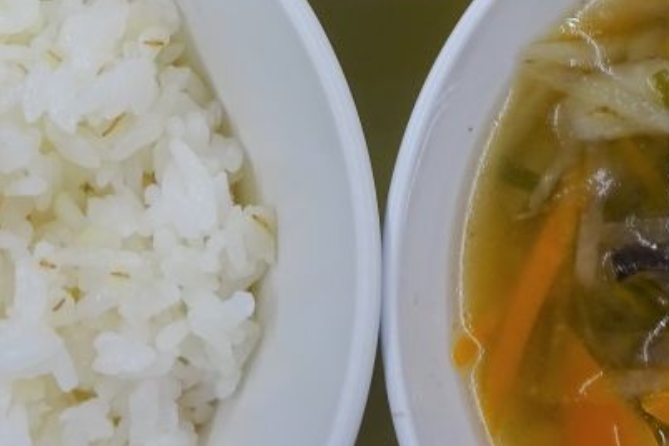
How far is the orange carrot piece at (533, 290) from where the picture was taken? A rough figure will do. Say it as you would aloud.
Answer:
Nine inches
